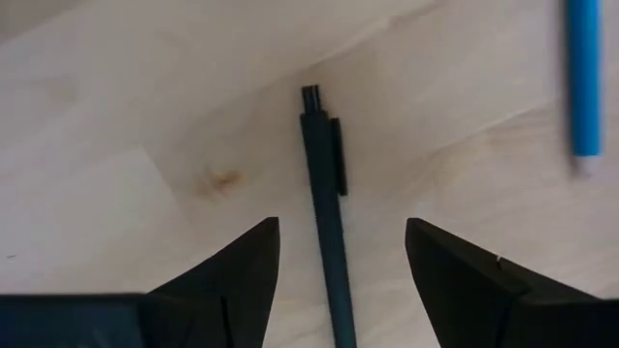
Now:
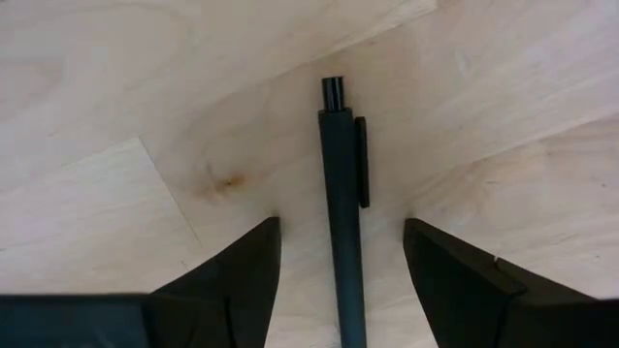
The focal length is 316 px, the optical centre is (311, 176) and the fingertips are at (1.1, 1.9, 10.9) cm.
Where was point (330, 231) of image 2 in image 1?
[315, 220]
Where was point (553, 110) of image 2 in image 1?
[492, 106]
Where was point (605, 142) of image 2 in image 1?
[535, 130]
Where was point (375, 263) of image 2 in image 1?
[357, 245]
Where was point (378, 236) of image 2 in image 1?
[358, 220]
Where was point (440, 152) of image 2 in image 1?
[404, 142]
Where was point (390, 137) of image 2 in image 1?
[361, 132]
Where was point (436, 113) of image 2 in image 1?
[398, 111]
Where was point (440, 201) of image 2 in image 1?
[407, 186]
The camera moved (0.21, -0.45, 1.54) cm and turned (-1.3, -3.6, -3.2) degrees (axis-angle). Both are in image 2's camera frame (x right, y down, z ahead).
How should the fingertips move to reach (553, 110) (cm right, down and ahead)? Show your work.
Same point in image 1: (492, 106)
Lens distortion: small
With the camera's turn undone = (492, 106) rotated by (1.3, 3.6, 3.2) degrees = (524, 107)
Shift in x = 524 − 553 = -29 px
Pixels from centre = 524 − 311 = 213 px
Depth = (focal length × move right − pixels from centre × move ahead) / shift = (316 × 0.21 − 213 × 1.54) / (-29) = (66.36 − 328.02) / (-29) = -261.66 / (-29) = 9.0 cm
Right of the camera = (x − centre x) × depth / focal length = (553 − 311) × 9.0 / 316 = 6.9 cm
Down from the camera = (y − centre y) × depth / focal length = (110 − 176) × 9.0 / 316 = -1.9 cm
From the fingertips = (right, down, depth) − fingertips = (6.9, -1.9, 9.0) − (1.1, 1.9, 10.9) = (5.8, -3.8, -1.9) cm
Would the fingertips close on that exact spot? no
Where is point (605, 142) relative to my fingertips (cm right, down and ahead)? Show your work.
Same point in image 1: (535, 130)
Lens distortion: small
With the camera's turn undone = (535, 130) rotated by (1.3, 3.6, 3.2) degrees = (570, 134)
Shift in x = 570 − 605 = -35 px
Pixels from centre = 570 − 311 = 259 px
Depth = (focal length × move right − pixels from centre × move ahead) / shift = (316 × 0.21 − 259 × 1.54) / (-35) = (66.36 − 398.86) / (-35) = -332.5 / (-35) = 9.5 cm
Right of the camera ≈ 9.0 cm
Down from the camera ≈ -1.0 cm
From the fingertips = (right, down, depth) − fingertips = (9.0, -1.0, 9.5) − (1.1, 1.9, 10.9) = (7.9, -2.9, -1.4) cm
Would the fingertips close on that exact spot? no
